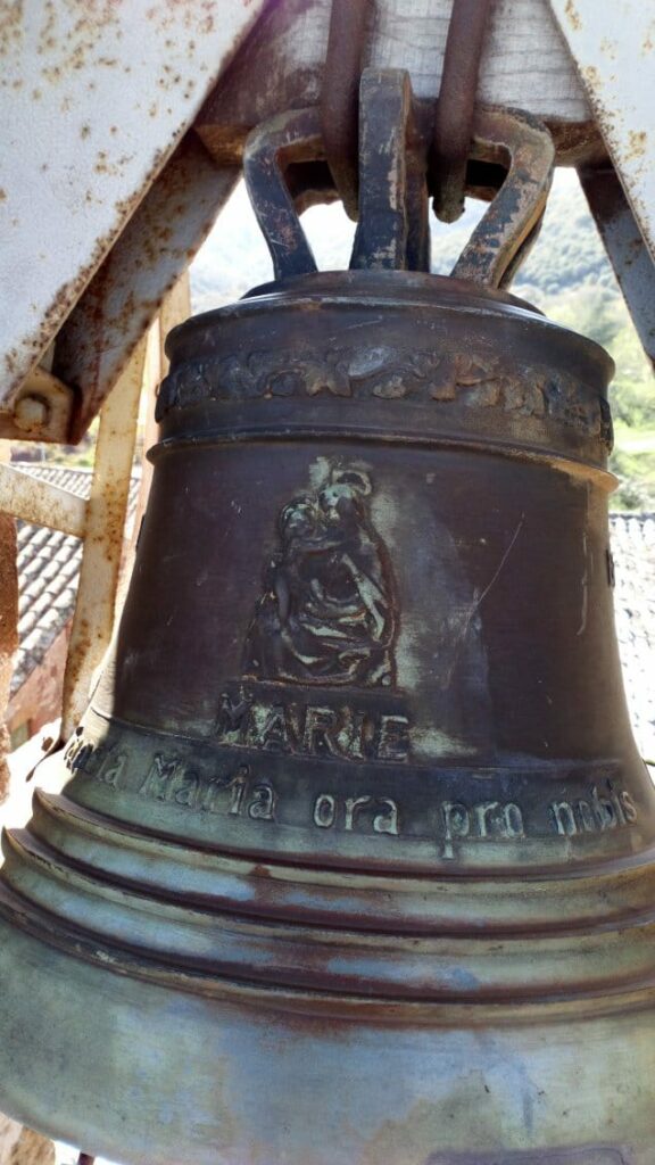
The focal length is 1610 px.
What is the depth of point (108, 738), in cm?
116.0
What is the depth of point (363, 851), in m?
1.032
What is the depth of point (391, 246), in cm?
117.2
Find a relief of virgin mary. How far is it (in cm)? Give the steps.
Pixel: (328, 593)
Edge pixels: (316, 682), (341, 470)
Span in pixels = √((341 − 316)² + (682 − 470)²) = 213 px
Physical span ≈ 14.5 cm
Distance from the camera = focal length × physical span / span in pixels = 1610 × 14.5 / 213 = 109.6 cm
